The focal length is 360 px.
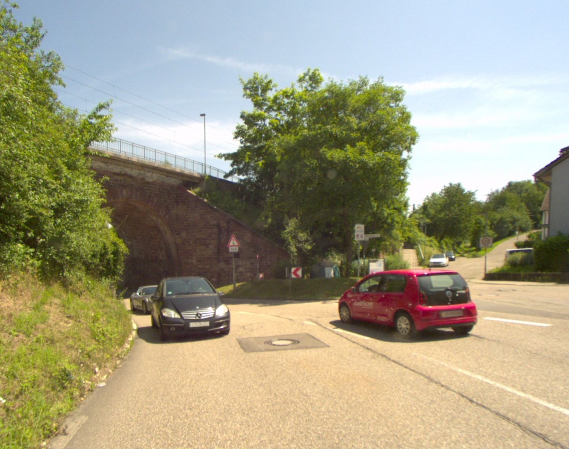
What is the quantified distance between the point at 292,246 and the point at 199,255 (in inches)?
280

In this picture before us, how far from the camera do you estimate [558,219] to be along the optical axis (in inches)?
1094

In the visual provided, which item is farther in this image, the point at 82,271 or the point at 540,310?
the point at 540,310

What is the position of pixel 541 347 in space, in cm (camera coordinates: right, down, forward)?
(494, 244, 754)

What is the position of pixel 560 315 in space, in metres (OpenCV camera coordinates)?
(8.14, 2.81, 11.79)

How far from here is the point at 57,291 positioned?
24.7 ft

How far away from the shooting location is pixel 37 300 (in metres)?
6.66

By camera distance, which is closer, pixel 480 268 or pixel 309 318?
pixel 309 318

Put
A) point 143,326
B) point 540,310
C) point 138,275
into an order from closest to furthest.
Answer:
point 143,326, point 540,310, point 138,275

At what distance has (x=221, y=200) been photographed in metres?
28.2

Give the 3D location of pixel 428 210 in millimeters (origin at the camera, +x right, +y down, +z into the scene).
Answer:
(29024, -2281, 81605)

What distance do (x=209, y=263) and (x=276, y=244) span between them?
5238 mm

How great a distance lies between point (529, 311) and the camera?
12.9 m

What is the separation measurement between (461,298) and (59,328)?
7.66m

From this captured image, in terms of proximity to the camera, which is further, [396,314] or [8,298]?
[396,314]

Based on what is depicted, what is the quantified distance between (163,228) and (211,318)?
20.6 meters

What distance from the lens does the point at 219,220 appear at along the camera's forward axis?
2701 cm

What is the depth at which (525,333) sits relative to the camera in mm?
9011

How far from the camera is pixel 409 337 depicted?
7610 mm

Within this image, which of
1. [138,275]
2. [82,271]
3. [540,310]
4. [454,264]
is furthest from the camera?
[454,264]

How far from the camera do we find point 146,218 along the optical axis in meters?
27.7

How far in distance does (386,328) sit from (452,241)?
84.5 meters

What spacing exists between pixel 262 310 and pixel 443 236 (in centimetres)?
7037
